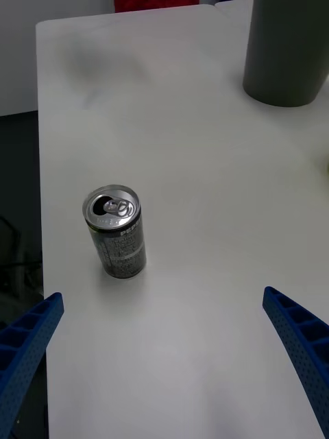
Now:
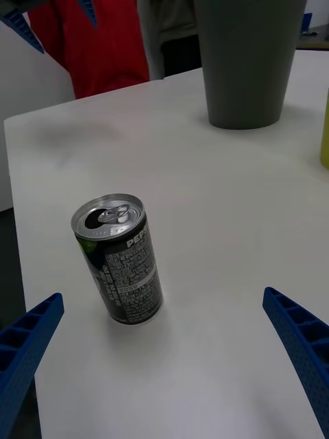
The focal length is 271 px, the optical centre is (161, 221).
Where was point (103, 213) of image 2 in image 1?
[108, 202]
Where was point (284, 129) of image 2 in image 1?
[313, 115]
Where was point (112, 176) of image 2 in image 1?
[132, 130]
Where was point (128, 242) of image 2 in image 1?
[121, 232]
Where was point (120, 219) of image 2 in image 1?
[119, 213]
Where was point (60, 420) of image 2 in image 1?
[57, 331]
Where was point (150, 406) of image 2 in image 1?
[116, 338]
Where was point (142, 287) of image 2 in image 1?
[129, 258]
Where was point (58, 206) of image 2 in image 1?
[78, 153]
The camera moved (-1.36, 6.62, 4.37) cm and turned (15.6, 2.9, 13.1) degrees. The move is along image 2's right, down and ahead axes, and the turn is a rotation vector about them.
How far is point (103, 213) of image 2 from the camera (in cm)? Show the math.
Match in image 1: (108, 202)
Lens distortion: small
With the camera's turn undone = (108, 202) rotated by (-15.6, -2.9, -13.1) degrees = (98, 291)
Disparity in y = 291 - 213 = 78 px
Pixels from centre = 291 - 221 = 70 px
Depth = (focal length * move down - pixels from centre * move ahead) / disparity = (271 * 6.62 - 70 * 4.37) / 78 = (1794.02 - 305.9) / 78 = 1488.12 / 78 = 19.1 cm
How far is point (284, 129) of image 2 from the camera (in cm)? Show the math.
Match in image 1: (313, 115)
Lens distortion: small
With the camera's turn undone = (313, 115) rotated by (-15.6, -2.9, -13.1) degrees = (268, 168)
Disparity in y = 168 - 129 = 39 px
Pixels from centre = 168 - 221 = -53 px
Depth = (focal length * move down - pixels from centre * move ahead) / disparity = (271 * 6.62 - (-53) * 4.37) / 39 = (1794.02 - (-231.61)) / 39 = 2025.63 / 39 = 51.9 cm
